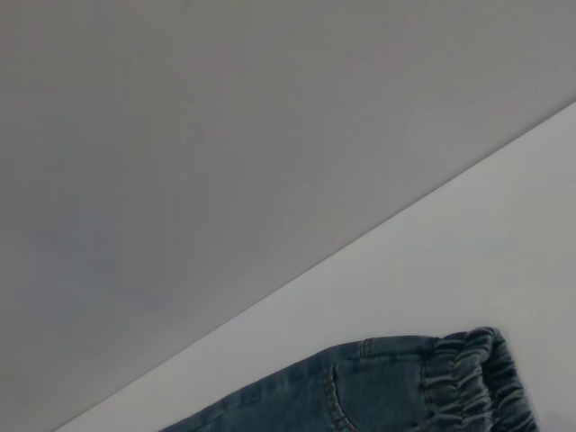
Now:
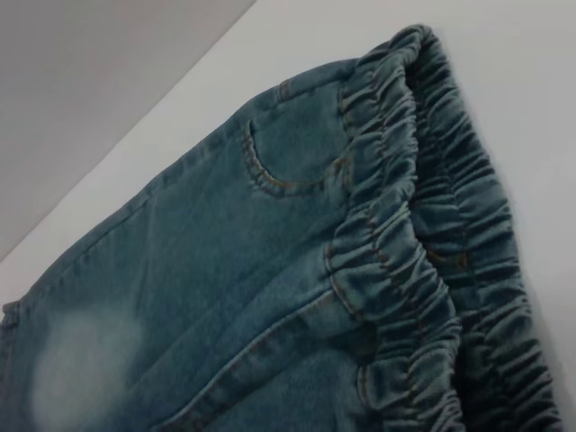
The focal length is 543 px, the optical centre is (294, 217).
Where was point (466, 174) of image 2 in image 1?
out of view
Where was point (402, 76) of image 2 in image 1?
[480, 374]
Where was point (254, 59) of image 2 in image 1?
[333, 304]
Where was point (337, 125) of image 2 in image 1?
[418, 397]
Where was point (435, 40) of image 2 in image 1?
[502, 341]
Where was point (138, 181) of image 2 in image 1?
[210, 389]
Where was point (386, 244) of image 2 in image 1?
out of view
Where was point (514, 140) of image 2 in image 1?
out of view
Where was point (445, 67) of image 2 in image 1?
[512, 366]
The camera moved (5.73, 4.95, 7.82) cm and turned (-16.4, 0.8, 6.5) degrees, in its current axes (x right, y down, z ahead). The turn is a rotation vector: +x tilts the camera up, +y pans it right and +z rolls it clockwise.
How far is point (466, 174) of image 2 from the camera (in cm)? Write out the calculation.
Match in image 1: out of view, so can't triangulate
Estimated depth ≈ 23.3 cm
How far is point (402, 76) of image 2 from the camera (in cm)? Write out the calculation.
Match in image 1: (480, 374)
Lens distortion: small
With the camera's turn undone = (480, 374) rotated by (16.4, -0.8, -6.5) degrees = (473, 194)
Disparity in y = 194 - 76 = 118 px
Pixels from centre = 194 - 217 = -23 px
Depth = (focal length * move down - pixels from centre * move ahead) / disparity = (543 * 4.95 - (-23) * 7.82) / 118 = (2687.85 - (-179.86)) / 118 = 2867.71 / 118 = 24.3 cm
